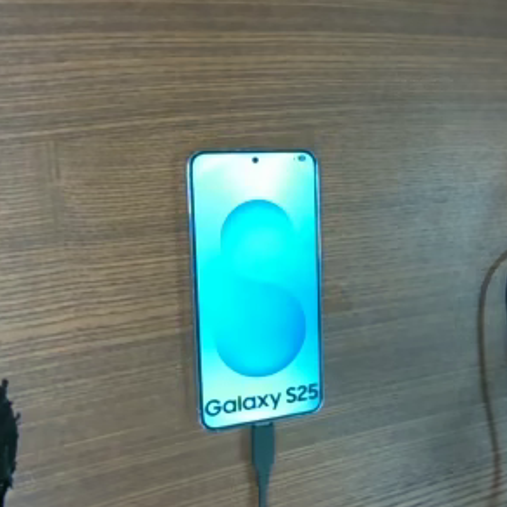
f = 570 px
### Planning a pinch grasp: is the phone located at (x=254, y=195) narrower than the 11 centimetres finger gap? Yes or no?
Yes.

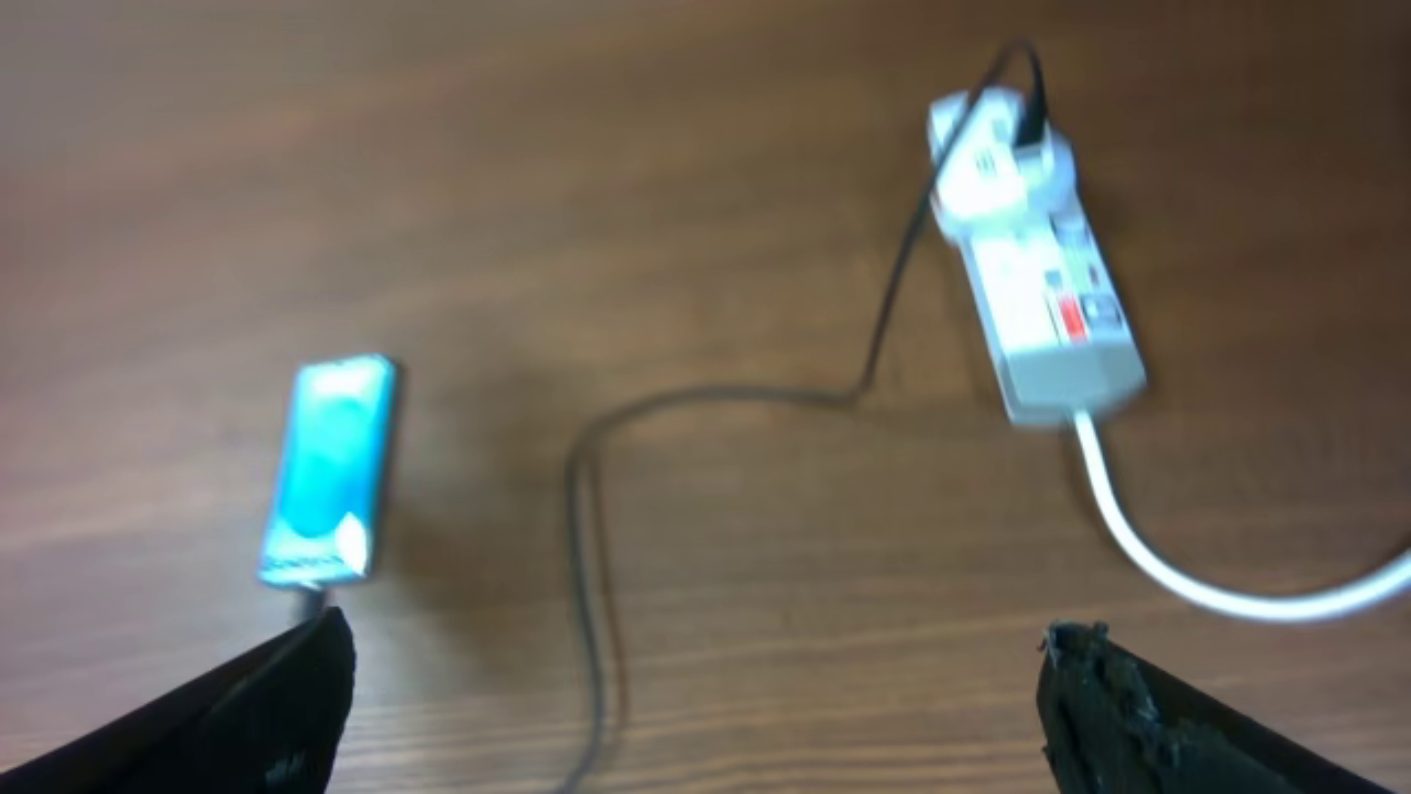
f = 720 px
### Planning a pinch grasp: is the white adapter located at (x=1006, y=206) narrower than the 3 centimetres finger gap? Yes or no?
No.

